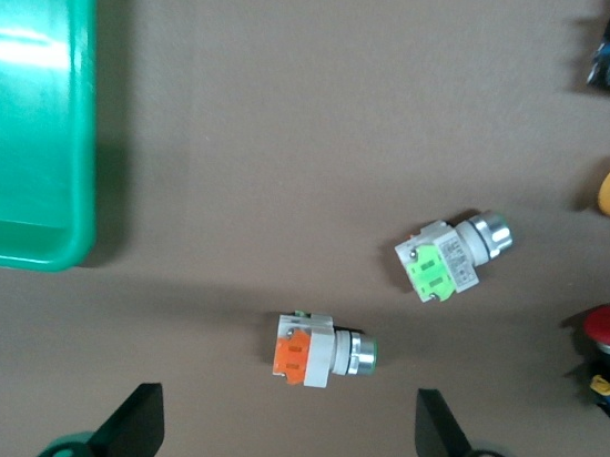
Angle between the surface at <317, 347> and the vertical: 83°
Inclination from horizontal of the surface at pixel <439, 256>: 4°
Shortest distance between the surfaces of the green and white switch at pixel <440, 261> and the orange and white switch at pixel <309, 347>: 4.0 centimetres
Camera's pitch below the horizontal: 77°
